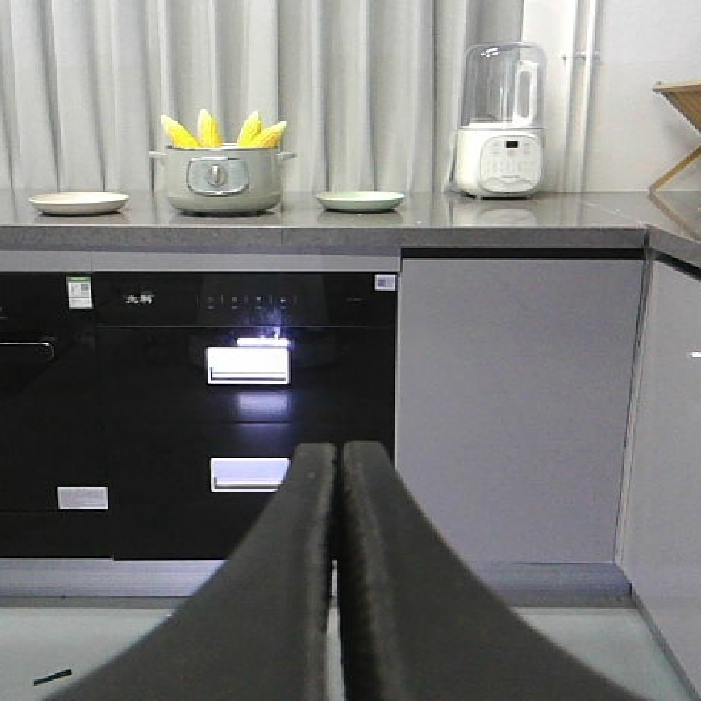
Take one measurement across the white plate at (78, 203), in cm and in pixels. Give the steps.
Actual span ≈ 17.6 cm
Endpoints: (33, 203), (123, 203)
Apparent span = 123 - 33 = 90 px
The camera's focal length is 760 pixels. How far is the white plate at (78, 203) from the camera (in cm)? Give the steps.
Depth = focal length * actual span / apparent span = 760 * 17.6 / 90 = 148.6 cm
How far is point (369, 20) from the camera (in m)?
1.93
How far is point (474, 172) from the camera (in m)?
1.82
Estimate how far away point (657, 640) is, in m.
1.53
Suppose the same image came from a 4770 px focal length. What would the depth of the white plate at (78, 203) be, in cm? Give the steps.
Depth = focal length * actual span / apparent span = 4770 * 17.6 / 90 = 932.8 cm
